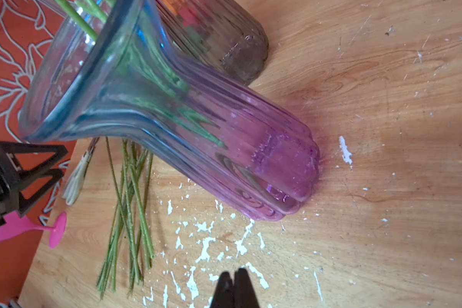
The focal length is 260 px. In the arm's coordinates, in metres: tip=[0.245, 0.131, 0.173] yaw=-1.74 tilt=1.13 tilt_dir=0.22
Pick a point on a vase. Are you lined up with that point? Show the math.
Vase: pixel (121, 86)
Spot straight below the gripper: (359, 287)
Offset right in the image ≈ -0.024 m
Offset up in the image ≈ 0.070 m
Image right, in the arm's axes = (cos(yaw), sin(yaw)) = (cos(-1.74), sin(-1.74)) = (-0.168, -0.986)
Image up, in the arm's axes = (-sin(yaw), cos(yaw)) = (0.986, -0.168)
Move = offset right * image right + offset up * image up = -0.024 * (-0.168, -0.986) + 0.070 * (0.986, -0.168) = (0.073, 0.012) m
New position = tip + move = (0.245, 0.131) + (0.073, 0.012) = (0.318, 0.143) m
Length of the move = sqrt(0.073^2 + 0.012^2) = 0.074 m
Lined up (within 0.02 m)? 0.074 >= 0.02, so no
